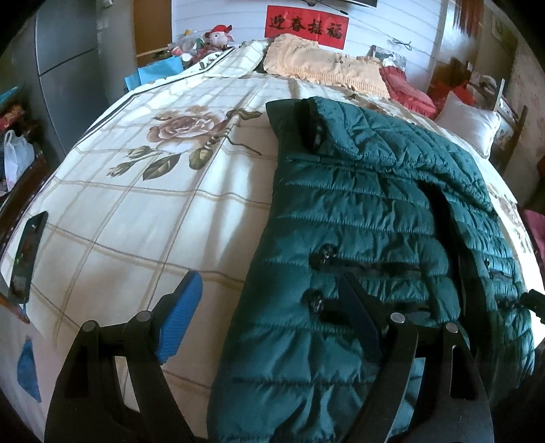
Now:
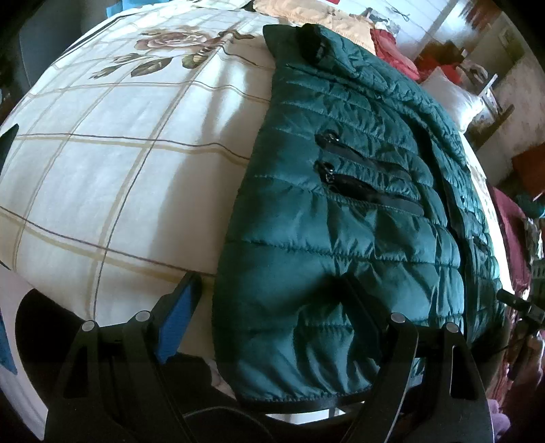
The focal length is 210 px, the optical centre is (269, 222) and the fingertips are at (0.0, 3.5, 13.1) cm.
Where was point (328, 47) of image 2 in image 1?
[325, 130]
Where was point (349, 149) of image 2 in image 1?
[347, 263]
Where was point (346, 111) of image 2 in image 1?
[349, 208]
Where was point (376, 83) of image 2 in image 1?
[382, 159]
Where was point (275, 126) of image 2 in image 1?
[266, 257]
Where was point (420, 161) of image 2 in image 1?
[433, 244]
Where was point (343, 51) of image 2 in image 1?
[343, 130]
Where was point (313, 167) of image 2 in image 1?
[301, 300]
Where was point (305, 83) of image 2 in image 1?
[305, 181]
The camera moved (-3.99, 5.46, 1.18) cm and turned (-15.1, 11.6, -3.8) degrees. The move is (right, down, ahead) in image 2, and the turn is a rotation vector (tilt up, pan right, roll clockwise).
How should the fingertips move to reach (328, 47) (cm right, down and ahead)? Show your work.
In image 1: (325, 130)
Lens distortion: too large to triangulate
Depth ≈ 17.7 cm
Right of the camera ≈ 7.0 cm
Down from the camera ≈ -20.9 cm
Offset = (right, down, depth) - fingertips = (7.0, -20.9, 17.7) - (0.0, 3.5, 13.1) = (7.0, -24.4, 4.6) cm
Would closing now pinch that exact spot? no
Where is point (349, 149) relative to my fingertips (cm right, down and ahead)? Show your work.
In image 1: (347, 263)
Lens distortion: too large to triangulate
Depth ≈ 16.4 cm
Right of the camera ≈ 6.9 cm
Down from the camera ≈ -6.3 cm
Offset = (right, down, depth) - fingertips = (6.9, -6.3, 16.4) - (0.0, 3.5, 13.1) = (6.9, -9.8, 3.3) cm
Would closing now pinch that exact spot? no
